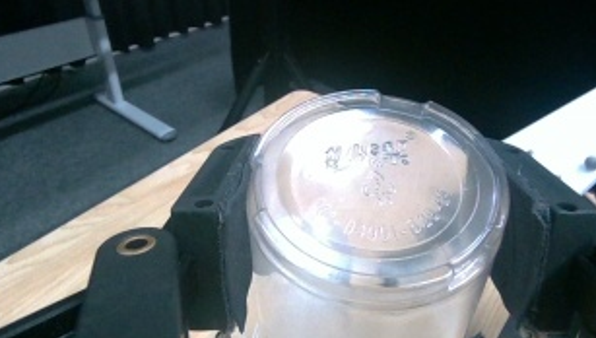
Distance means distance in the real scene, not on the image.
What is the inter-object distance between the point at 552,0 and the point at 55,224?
1.42 meters

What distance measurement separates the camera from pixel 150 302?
0.194 ft

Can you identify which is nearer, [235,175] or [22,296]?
[235,175]

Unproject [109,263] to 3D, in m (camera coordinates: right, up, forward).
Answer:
(-0.029, -0.015, 0.068)

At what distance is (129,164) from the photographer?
1.52m

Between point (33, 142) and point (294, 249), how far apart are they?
1821 mm

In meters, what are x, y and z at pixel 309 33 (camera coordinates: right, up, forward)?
(0.042, 0.454, 1.405)

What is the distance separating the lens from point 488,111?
1.05 m

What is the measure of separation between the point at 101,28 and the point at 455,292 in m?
1.81

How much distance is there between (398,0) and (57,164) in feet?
4.13

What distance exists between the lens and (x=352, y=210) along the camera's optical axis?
0.08m

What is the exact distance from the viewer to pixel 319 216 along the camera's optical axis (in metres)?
0.08

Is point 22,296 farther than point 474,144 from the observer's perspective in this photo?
Yes

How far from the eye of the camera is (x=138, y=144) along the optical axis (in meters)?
1.61

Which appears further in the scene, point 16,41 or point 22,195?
point 16,41

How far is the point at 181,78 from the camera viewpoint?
81.54 inches

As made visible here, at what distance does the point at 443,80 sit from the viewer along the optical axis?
1108 mm

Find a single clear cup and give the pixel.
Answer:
(377,243)
